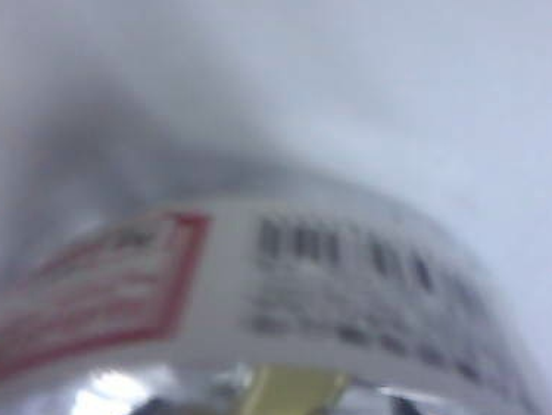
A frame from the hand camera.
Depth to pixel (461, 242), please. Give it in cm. 10.7
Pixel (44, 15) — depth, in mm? 95
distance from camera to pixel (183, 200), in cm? 10.3
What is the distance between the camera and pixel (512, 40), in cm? 9.3
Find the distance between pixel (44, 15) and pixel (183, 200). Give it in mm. 32
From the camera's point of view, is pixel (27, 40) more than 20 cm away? No
